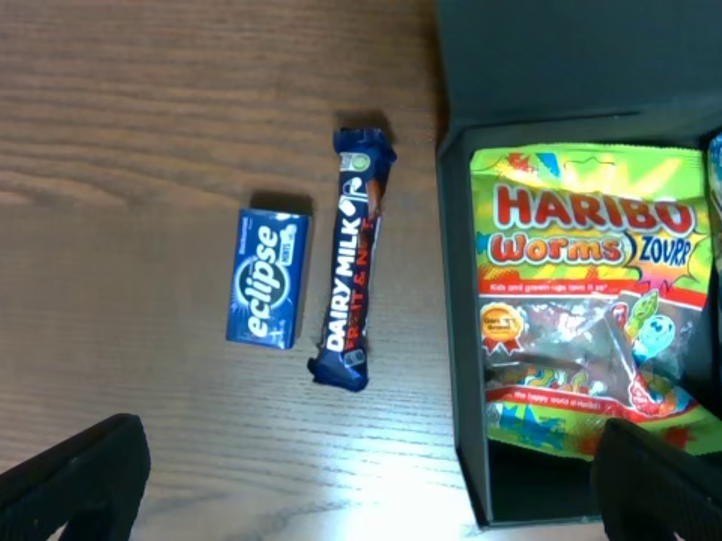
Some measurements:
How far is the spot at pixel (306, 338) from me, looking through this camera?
Somewhere near 299 millimetres.
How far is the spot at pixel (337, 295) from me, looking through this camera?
Somewhere near 265 millimetres.
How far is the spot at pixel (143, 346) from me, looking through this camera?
Somewhere near 305 millimetres.
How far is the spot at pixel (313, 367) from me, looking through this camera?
Somewhere near 279 millimetres.
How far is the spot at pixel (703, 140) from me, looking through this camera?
Somewhere near 265 millimetres.
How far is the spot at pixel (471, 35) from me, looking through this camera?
Somewhere near 220 millimetres.
